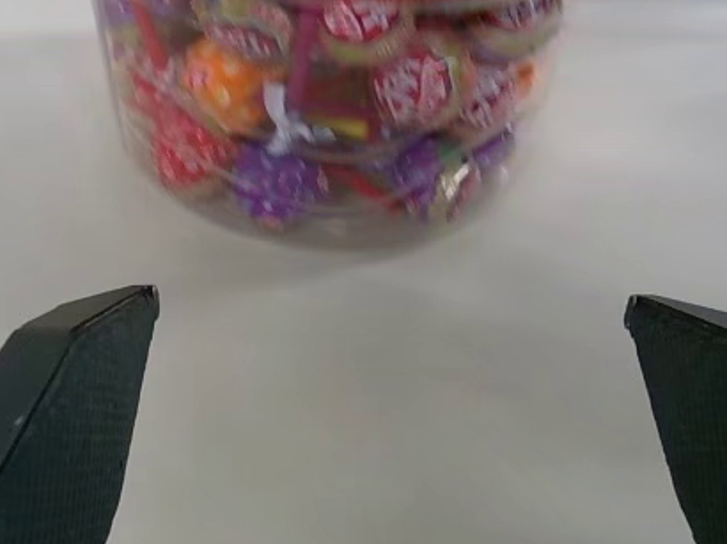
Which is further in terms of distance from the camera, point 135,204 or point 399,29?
point 135,204

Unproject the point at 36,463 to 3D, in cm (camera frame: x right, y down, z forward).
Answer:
(-3.0, 1.8, 6.3)

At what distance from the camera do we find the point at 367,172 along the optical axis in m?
0.168

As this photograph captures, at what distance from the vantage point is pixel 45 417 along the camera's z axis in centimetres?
6.4

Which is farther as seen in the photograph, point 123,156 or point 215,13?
point 123,156

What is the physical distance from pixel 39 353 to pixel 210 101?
0.328 ft

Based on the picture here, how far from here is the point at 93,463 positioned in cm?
7.4

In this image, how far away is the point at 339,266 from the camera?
0.181 metres

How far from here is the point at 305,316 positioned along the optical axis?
169mm

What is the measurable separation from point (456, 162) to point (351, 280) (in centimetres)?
4.0

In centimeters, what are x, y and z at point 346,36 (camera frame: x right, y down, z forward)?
(-0.3, -4.7, 13.9)

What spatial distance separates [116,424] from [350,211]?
0.104 metres

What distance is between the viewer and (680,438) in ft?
0.292

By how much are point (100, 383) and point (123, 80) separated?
119 mm

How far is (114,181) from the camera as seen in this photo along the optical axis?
0.646ft

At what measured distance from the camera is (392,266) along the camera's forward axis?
181mm

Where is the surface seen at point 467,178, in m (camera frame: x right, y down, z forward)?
(0.027, -0.024, 0.183)

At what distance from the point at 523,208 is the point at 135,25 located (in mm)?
114

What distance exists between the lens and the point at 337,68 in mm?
145

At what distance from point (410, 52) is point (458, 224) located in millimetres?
62
